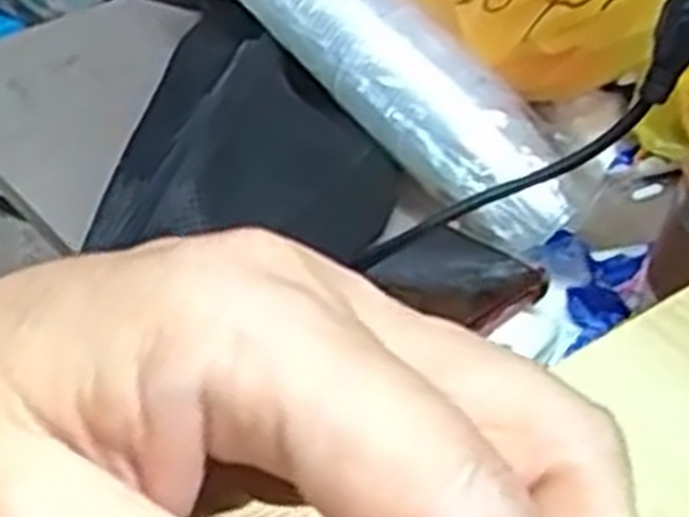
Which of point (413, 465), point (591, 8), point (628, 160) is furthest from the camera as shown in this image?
point (628, 160)

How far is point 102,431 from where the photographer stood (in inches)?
5.86

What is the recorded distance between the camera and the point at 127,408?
14.6 centimetres

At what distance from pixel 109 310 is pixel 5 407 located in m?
0.018

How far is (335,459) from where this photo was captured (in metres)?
0.138

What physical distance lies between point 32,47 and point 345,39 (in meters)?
0.229

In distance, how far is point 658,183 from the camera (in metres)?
0.694

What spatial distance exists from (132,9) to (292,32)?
0.204 m

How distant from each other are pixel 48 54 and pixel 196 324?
643 millimetres

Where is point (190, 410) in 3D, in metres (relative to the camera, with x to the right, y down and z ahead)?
(-0.019, 0.018, 0.144)

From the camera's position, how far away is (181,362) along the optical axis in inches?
5.67

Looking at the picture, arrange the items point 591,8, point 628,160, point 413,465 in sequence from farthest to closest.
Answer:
point 628,160 > point 591,8 > point 413,465

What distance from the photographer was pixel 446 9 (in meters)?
0.645

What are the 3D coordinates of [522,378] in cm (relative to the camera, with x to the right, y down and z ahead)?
(2.4, 1.6, 15.9)

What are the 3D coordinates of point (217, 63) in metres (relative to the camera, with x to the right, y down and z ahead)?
(-0.071, -0.109, 0.668)

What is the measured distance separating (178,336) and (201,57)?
0.551 metres

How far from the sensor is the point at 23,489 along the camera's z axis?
0.142 meters

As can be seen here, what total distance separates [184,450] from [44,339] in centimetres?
2.3

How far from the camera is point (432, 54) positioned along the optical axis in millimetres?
652

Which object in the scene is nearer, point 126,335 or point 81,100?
point 126,335

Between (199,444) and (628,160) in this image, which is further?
(628,160)

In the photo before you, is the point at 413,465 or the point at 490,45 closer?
the point at 413,465

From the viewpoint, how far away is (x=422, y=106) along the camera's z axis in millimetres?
623
